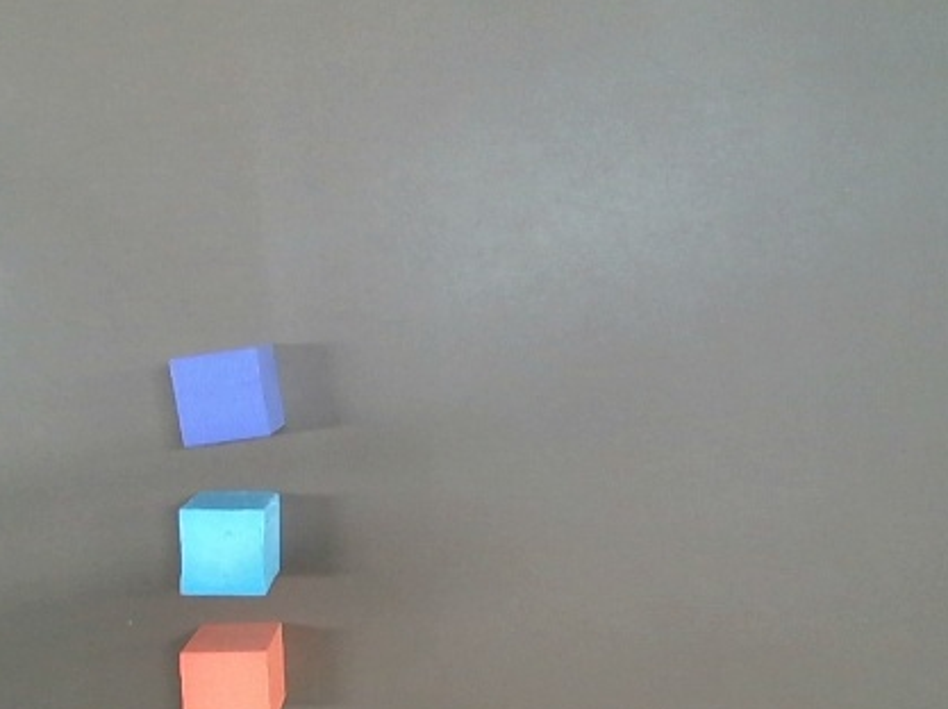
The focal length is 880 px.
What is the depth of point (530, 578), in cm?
66.4
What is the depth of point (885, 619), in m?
0.660
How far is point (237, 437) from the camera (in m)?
0.597
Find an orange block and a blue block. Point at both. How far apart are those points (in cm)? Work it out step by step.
Orange block: at (230, 662), depth ≈ 61.7 cm
Blue block: at (226, 391), depth ≈ 59.4 cm
Difference in the image plane ≈ 18.9 cm
Depth difference = 61.7 − 59.4 = 2.3 cm
Total distance = √(difference in the image plane² + depth difference²) = √(18.9² + 2.3²) = 19.0 cm
